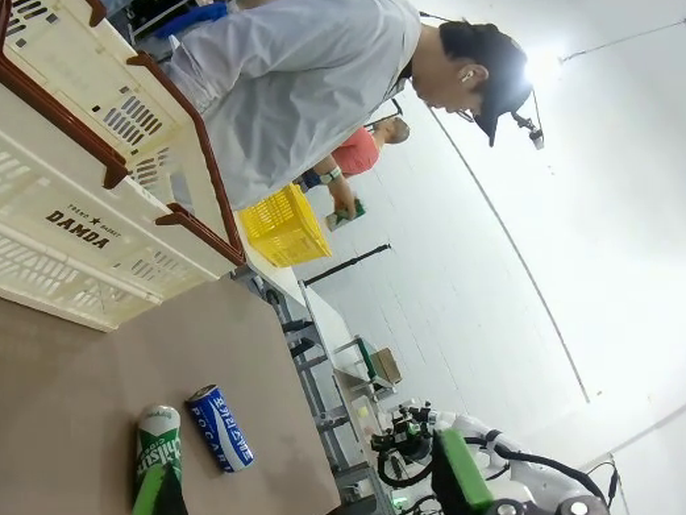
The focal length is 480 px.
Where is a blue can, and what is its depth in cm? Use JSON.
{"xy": [208, 407], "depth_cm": 67.6}
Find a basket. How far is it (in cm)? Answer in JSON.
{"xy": [30, 157], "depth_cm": 28.4}
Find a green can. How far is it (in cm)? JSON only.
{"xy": [159, 443], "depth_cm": 51.2}
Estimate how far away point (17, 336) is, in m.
0.422
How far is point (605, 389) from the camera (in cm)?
364.6
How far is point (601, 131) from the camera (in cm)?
384.6
